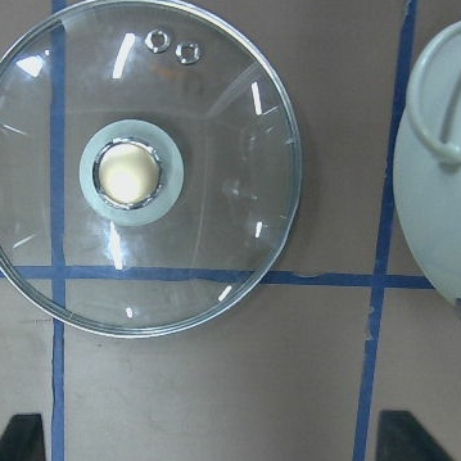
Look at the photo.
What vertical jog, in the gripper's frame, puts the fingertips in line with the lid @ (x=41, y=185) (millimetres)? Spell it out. fifty-three millimetres up
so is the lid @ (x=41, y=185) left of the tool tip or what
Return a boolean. true
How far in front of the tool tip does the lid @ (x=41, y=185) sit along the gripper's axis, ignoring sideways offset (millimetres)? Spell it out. two hundred ninety-two millimetres
